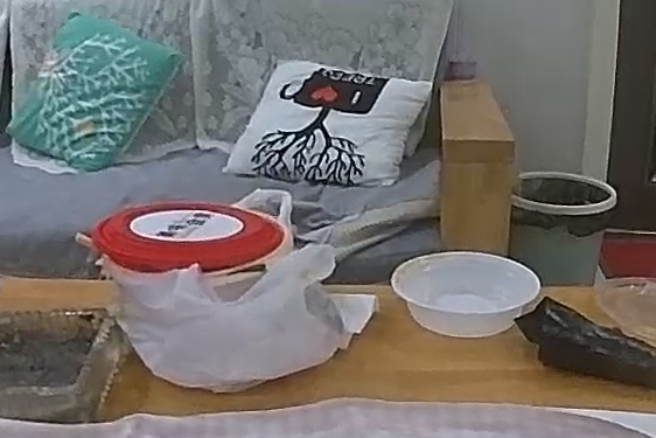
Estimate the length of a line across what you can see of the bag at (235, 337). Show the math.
Real size ≈ 8.4 cm
Edges: (227, 280), (242, 387)
Size in the image = sqrt((242 - 227)^2 + (387 - 280)^2) = 108 px
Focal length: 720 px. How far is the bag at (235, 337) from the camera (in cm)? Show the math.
Depth = focal length * real size / size in the image = 720 * 8.4 / 108 = 56.0 cm
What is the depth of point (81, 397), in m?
0.49
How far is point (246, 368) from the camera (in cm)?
53.9
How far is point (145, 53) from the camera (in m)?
1.64
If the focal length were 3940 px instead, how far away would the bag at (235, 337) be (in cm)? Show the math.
Depth = focal length * real size / size in the image = 3940 * 8.4 / 108 = 306.4 cm
